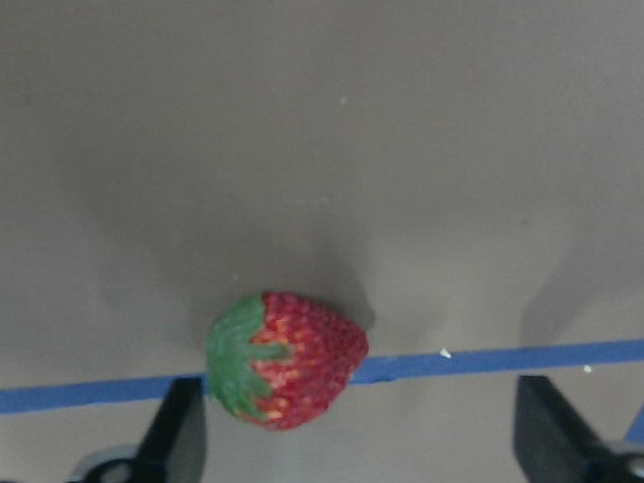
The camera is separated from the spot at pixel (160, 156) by 11.7 cm.
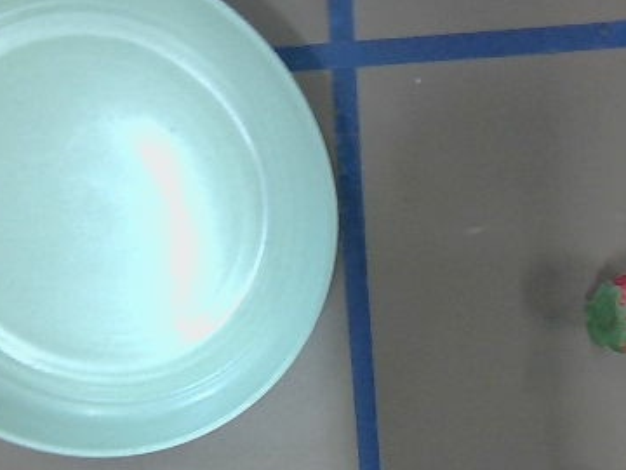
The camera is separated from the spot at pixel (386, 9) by 31.3 cm.
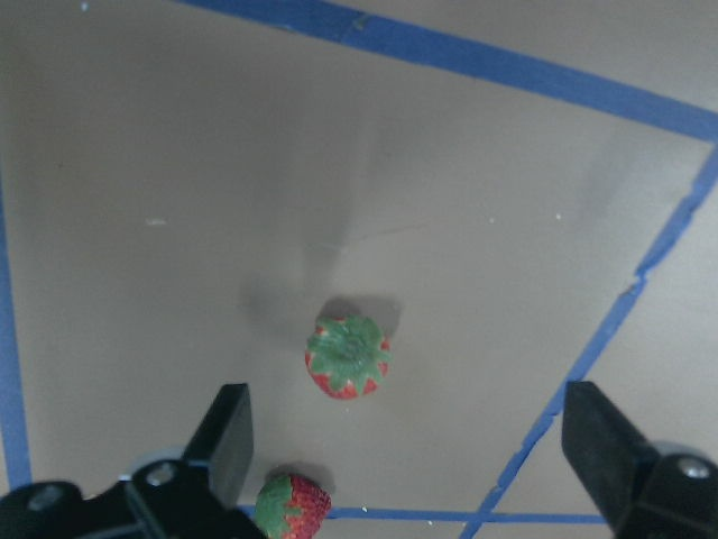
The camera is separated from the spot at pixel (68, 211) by 16.8 cm.
